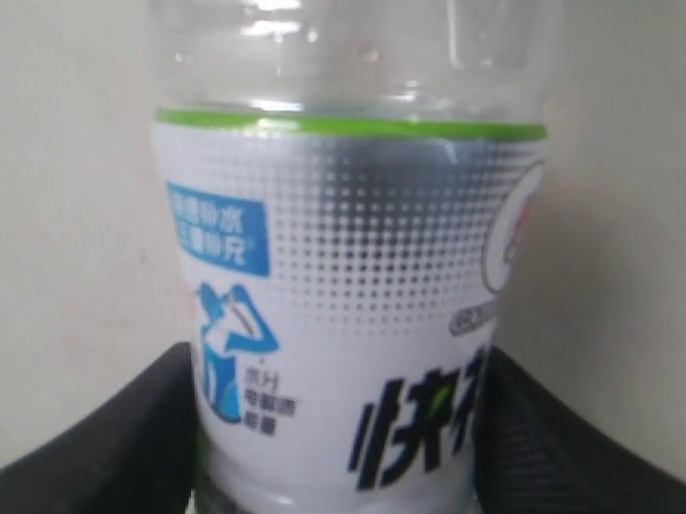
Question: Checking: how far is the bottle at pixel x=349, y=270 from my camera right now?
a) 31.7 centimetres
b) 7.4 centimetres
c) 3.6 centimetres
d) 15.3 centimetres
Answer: b

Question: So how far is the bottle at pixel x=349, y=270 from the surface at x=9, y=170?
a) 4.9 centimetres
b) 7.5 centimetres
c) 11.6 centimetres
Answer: c

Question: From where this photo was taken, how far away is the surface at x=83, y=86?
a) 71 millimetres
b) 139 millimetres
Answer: b

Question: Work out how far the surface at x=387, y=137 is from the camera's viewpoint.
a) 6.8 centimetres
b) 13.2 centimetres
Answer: a

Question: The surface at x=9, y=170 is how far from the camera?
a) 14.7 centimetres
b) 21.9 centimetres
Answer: a

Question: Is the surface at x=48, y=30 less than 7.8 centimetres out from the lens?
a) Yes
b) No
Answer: b

